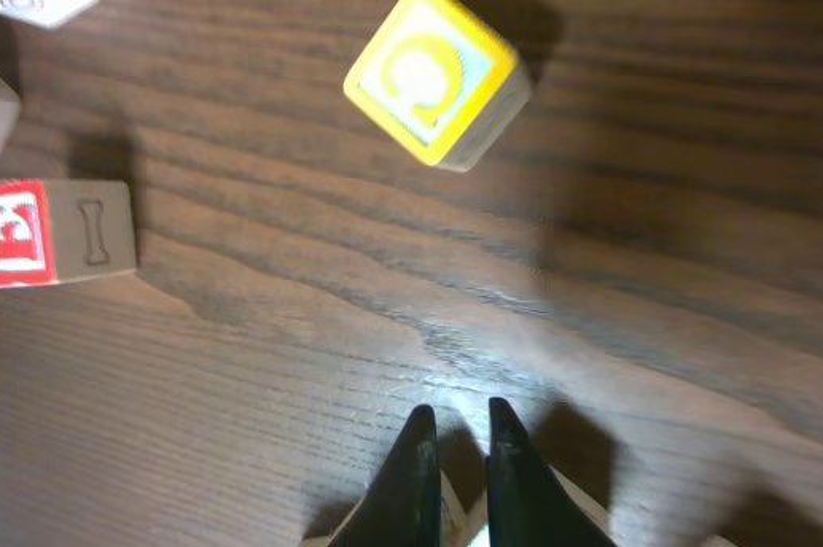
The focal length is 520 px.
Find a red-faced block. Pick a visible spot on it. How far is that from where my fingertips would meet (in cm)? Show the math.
Where the fingertips would meet: pixel (445, 447), depth ~ 9.5 cm
Red-faced block: pixel (54, 226), depth ~ 14.7 cm
Ahead = object depth - fingertip depth = 14.7 - 9.5 = 5.2 cm
Right of the fingertips ~ -11.2 cm
Down from the fingertips ~ -4.4 cm
Total distance = sqrt(ahead**2 + right**2 + down**2) = sqrt(5.2**2 + (-11.2)**2 + (-4.4)**2) = 13.1 cm
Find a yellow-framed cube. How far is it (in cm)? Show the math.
Position in the image: (436, 78)
Edges: (392, 136), (484, 24)
Apparent size = sqrt((484 - 392)**2 + (136 - 24)**2) = 145 px
True size ~ 3.0 cm
Depth = focal length * true size / apparent size = 520 * 3.0 / 145 = 10.8 cm
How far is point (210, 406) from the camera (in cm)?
17.3
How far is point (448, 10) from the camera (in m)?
0.109
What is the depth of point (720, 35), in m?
0.122
